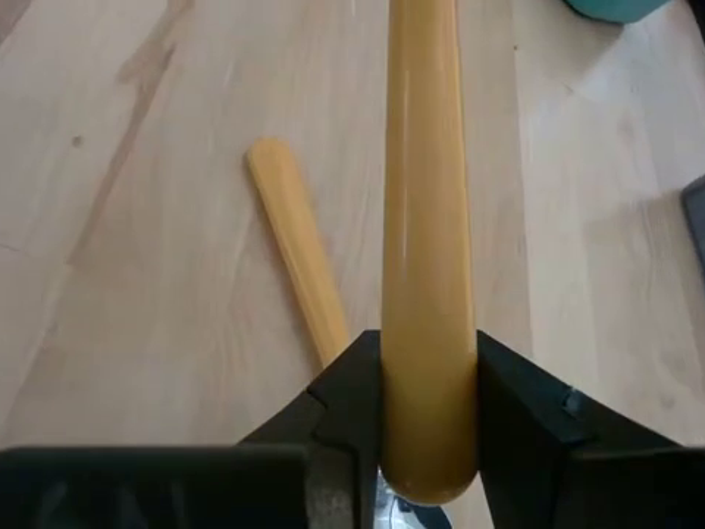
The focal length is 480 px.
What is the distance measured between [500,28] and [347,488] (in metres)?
0.345

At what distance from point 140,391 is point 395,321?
9.3 cm

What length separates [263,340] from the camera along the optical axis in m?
0.164

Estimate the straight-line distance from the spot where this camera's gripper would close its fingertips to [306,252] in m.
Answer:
0.079

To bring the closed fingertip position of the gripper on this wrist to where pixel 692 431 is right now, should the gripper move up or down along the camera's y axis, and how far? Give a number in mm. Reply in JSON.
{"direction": "down", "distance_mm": 73}

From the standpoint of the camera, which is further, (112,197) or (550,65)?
(550,65)

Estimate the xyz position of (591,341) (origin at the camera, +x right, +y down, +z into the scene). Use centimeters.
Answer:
(12.4, 4.0, 24.0)

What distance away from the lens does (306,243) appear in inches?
7.00

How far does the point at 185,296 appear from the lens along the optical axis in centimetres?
15.8

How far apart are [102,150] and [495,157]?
0.636 feet

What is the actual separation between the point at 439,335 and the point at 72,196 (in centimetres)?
13.0

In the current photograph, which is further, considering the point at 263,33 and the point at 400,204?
the point at 263,33

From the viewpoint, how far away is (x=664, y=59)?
45.1cm

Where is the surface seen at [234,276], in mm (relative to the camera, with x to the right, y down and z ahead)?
(-41, 4, 168)

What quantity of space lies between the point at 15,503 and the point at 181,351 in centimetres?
11.7

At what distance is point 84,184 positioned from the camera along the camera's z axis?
0.158 metres

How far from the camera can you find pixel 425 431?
0.083 meters

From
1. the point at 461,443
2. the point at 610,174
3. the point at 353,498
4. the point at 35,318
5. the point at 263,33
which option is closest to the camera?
the point at 353,498

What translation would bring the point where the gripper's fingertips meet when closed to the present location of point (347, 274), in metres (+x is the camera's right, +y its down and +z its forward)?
(-0.018, -0.015, 0.081)

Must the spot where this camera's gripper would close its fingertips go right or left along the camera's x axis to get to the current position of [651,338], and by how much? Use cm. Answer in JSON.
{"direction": "right", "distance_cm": 15.7}

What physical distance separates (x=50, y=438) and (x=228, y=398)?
4.7 cm

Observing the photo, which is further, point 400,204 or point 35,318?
point 35,318

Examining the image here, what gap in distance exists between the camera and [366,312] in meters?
0.187

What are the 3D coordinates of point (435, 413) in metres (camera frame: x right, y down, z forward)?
(0.015, 0.026, 0.083)

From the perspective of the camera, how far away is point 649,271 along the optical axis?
0.292 meters

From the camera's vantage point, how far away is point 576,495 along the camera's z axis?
0.054 m

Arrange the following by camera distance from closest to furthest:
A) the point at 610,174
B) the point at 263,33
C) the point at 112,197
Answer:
the point at 112,197 < the point at 263,33 < the point at 610,174
